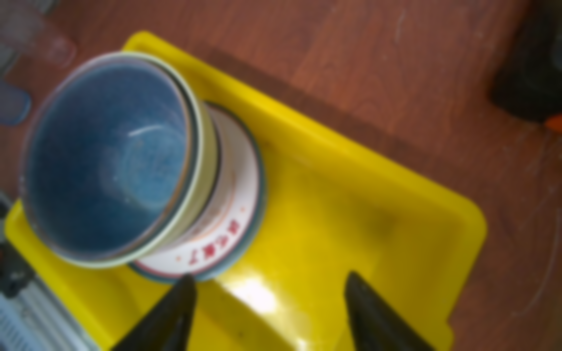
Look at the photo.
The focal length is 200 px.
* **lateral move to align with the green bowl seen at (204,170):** Left 45 millimetres
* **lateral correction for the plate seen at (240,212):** Left
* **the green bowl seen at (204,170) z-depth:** 141 millimetres
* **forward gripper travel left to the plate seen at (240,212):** 118 millimetres
